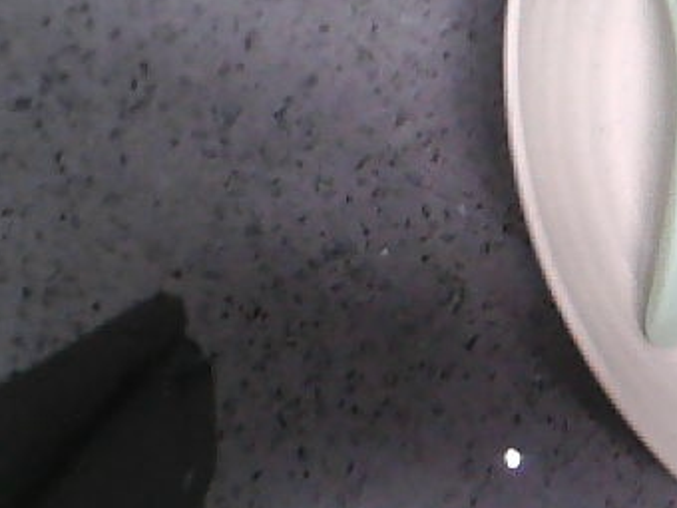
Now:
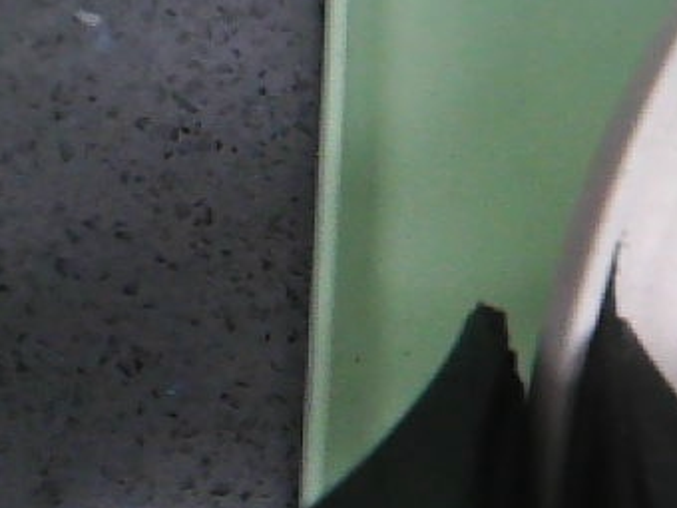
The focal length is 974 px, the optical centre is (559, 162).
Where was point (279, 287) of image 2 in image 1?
out of view
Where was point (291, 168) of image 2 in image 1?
out of view
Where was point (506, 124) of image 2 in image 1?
out of view
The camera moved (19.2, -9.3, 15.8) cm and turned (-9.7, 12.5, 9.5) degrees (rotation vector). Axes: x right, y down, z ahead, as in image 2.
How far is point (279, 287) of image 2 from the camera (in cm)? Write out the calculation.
Same point in image 1: out of view, so can't triangulate
Depth by eye ≈ 20.1 cm
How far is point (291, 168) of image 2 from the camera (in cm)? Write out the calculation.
Same point in image 1: out of view, so can't triangulate
Depth by eye ≈ 20.5 cm
